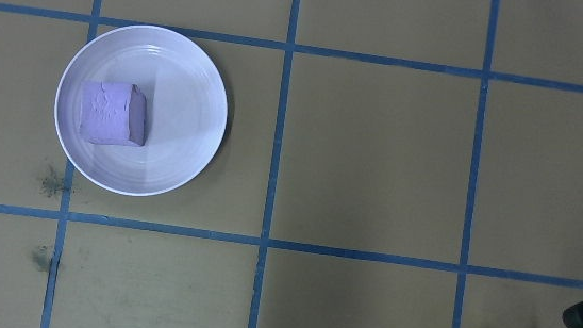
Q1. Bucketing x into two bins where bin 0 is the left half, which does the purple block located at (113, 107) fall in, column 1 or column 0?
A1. column 0

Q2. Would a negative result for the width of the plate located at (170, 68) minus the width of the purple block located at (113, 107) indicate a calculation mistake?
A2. yes

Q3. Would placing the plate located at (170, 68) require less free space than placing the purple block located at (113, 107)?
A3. no

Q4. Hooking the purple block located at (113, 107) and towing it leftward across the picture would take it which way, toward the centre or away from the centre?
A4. away from the centre

